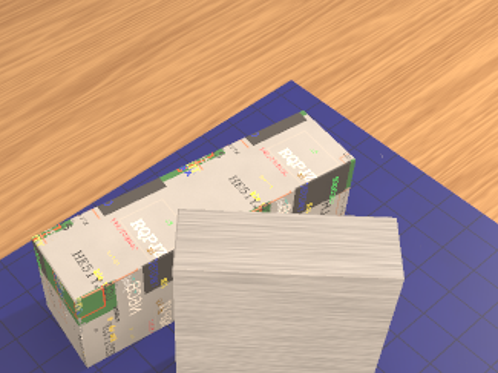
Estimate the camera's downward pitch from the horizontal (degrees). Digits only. 48
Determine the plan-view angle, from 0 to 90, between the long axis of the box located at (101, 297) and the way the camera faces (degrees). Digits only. 52
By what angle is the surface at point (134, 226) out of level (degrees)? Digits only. 0
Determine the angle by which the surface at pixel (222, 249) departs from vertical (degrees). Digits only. 90
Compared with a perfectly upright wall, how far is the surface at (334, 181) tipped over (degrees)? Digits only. 0
